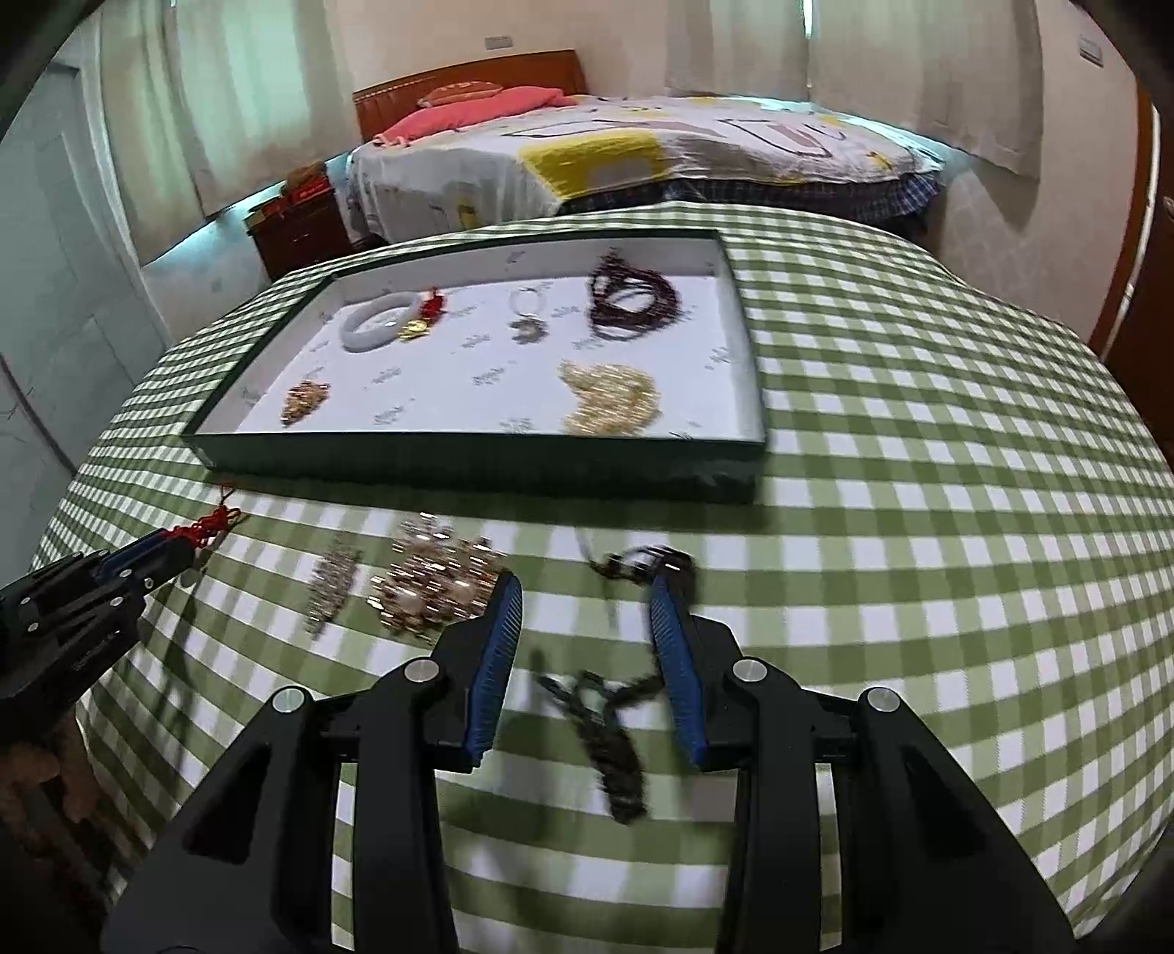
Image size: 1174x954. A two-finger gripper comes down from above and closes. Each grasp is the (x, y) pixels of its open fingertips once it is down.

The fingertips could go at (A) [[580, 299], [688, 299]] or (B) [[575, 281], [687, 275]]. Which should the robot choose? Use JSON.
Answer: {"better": "A", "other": "slips"}

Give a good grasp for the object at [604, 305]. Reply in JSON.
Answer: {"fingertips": [[575, 305], [692, 299]]}

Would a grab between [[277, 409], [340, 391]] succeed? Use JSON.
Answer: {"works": true}

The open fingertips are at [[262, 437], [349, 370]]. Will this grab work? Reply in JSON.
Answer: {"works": false, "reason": "slips"}

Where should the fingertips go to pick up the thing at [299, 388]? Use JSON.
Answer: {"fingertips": [[304, 435], [306, 376]]}

